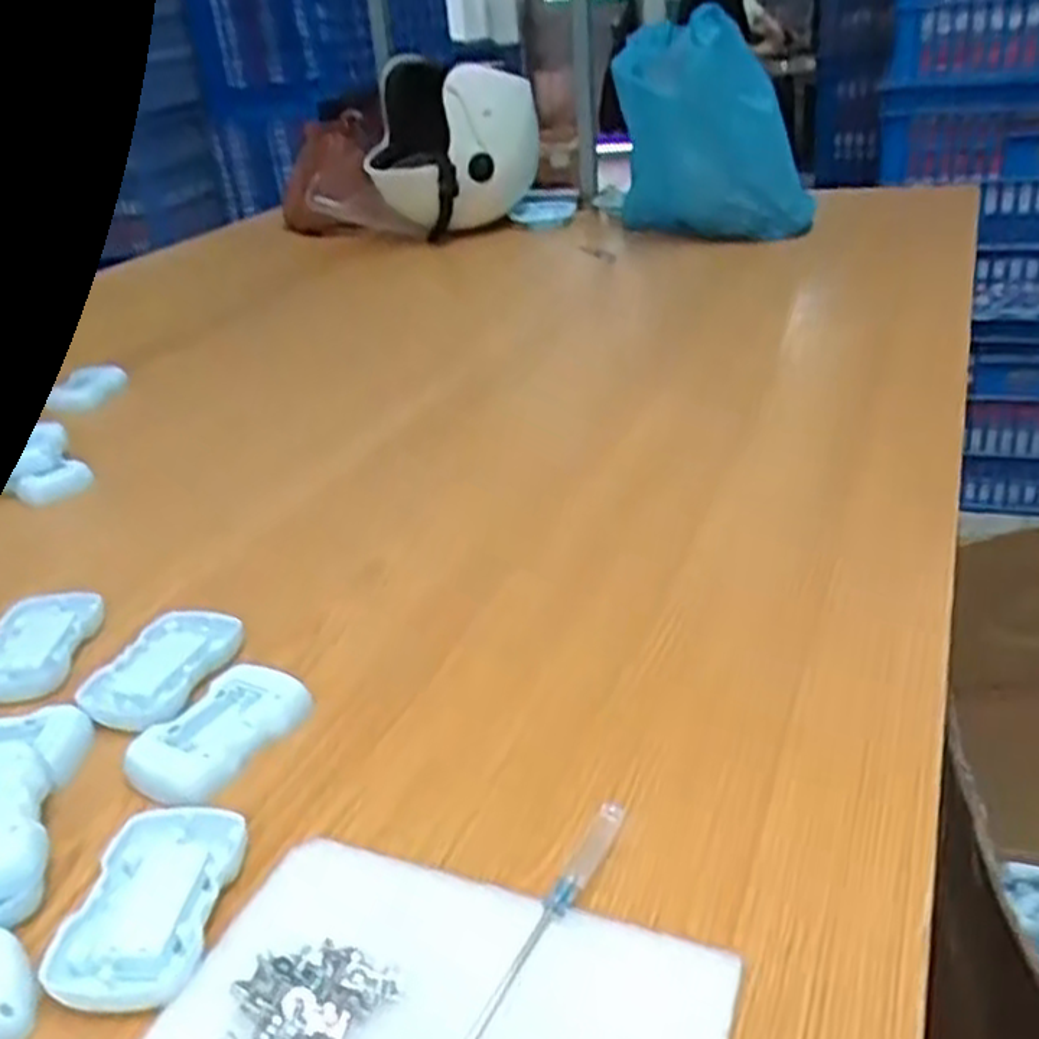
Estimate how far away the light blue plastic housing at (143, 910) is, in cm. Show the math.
Endpoints: (214, 807), (92, 1013)
True span ≈ 9.4 cm
Apparent span = √((214 − 92)² + (1013 − 807)²) = 239 px
Focal length ≈ 1010 px
Depth = focal length × true span ÷ apparent span = 1010 × 9.4 ÷ 239 = 39.7 cm
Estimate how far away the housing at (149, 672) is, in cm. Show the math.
Endpoints: (101, 726), (229, 614)
True span ≈ 9.1 cm
Apparent span = √((229 − 101)² + (726 − 614)²) = 170 px
Depth = focal length × true span ÷ apparent span = 1010 × 9.1 ÷ 170 = 54.1 cm
